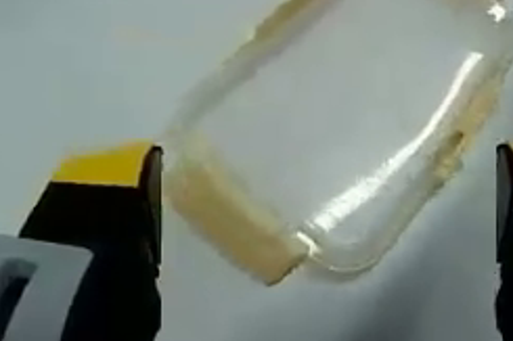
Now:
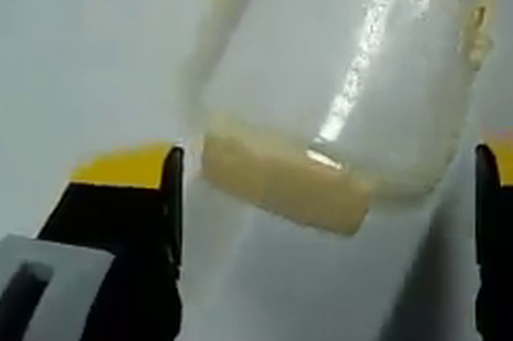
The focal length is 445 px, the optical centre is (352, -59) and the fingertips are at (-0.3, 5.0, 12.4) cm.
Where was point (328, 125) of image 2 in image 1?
[285, 186]
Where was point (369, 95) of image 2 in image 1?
[332, 175]
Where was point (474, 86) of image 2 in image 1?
[432, 199]
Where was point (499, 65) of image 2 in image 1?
[462, 189]
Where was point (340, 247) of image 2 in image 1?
[262, 294]
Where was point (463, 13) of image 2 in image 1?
[444, 133]
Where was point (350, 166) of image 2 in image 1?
[291, 225]
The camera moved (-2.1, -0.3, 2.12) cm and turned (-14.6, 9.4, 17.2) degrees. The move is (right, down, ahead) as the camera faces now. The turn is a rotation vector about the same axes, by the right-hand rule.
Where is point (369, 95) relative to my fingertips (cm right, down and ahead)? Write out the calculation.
Same point in image 1: (332, 175)
Lens distortion: too large to triangulate
Depth by eye ≈ 16.7 cm
Right of the camera ≈ 0.7 cm
Down from the camera ≈ 6.0 cm
Offset = (right, down, depth) - fingertips = (0.7, 6.0, 16.7) - (-0.3, 5.0, 12.4) = (1.0, 1.0, 4.3) cm
Between the fingers? no
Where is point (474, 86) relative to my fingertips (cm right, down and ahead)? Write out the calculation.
Same point in image 1: (432, 199)
Lens distortion: too large to triangulate
Depth by eye ≈ 17.0 cm
Right of the camera ≈ 5.0 cm
Down from the camera ≈ 6.0 cm
Offset = (right, down, depth) - fingertips = (5.0, 6.0, 17.0) - (-0.3, 5.0, 12.4) = (5.3, 1.0, 4.6) cm
Between the fingers? no
